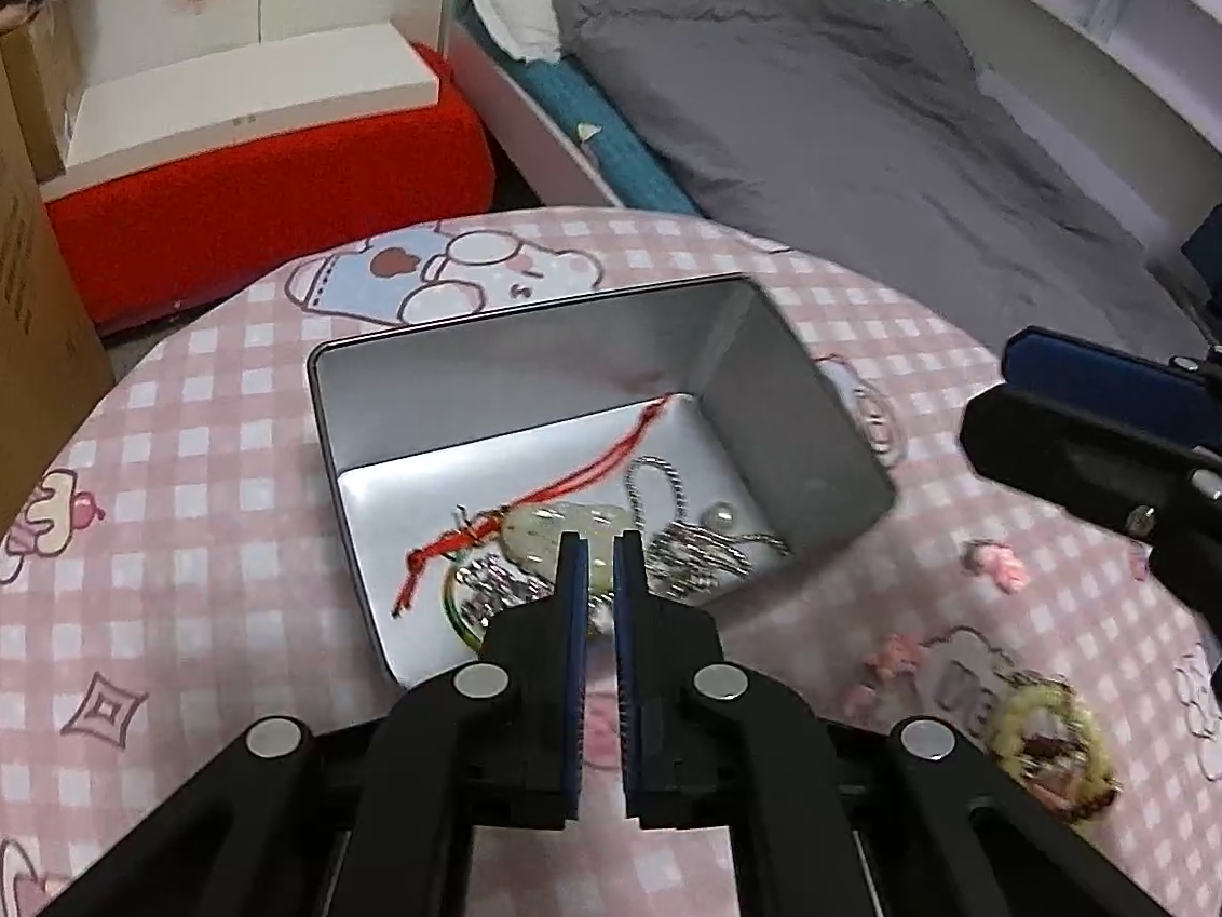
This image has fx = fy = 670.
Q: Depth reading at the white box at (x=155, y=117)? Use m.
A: 0.832 metres.
